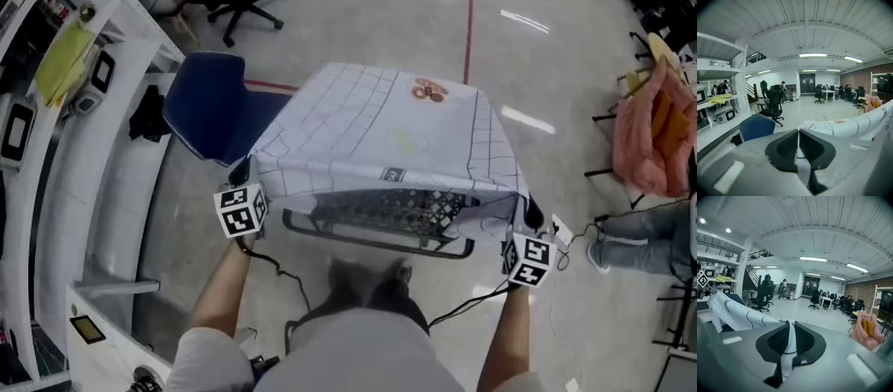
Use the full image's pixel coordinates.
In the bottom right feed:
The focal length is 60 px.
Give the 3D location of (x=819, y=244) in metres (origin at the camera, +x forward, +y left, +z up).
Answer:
(1.678, -0.924, 1.838)

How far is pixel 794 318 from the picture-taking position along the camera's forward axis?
2.061m

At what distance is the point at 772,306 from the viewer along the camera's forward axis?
259.5cm

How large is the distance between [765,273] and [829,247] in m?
5.251

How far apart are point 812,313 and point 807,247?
2998mm

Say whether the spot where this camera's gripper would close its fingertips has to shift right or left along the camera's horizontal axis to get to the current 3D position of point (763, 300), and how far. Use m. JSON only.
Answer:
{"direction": "left", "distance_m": 0.936}

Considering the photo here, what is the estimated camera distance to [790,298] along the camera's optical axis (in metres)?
4.363

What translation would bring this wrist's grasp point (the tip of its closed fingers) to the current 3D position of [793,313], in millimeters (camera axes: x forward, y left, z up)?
(2292, 29, -777)

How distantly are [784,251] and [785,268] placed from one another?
1915mm

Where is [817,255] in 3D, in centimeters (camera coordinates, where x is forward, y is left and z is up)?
(242.7, -112.8, 186.5)

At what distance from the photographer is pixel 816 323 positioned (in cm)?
189.2

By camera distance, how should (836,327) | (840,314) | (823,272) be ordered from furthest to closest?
1. (823,272)
2. (840,314)
3. (836,327)

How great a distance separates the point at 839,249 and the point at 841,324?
2.974 meters

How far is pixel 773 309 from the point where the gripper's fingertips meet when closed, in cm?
253.3

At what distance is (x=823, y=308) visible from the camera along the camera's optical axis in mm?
3733

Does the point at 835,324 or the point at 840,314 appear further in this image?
the point at 840,314

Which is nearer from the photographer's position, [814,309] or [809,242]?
[809,242]

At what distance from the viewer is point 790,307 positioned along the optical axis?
9.610 feet

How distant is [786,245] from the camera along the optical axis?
210.8 cm

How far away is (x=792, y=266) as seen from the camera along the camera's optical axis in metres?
4.359

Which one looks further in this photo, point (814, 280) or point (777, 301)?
point (814, 280)

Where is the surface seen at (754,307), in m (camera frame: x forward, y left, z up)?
(1.755, 1.418, -0.471)

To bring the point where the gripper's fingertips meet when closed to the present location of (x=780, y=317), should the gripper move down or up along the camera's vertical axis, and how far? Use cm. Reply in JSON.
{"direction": "down", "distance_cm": 77.5}

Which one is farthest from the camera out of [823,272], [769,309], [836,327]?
[823,272]

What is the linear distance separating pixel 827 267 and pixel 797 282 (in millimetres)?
2428

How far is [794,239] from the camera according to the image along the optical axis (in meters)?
1.683

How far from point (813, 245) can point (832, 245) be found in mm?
729
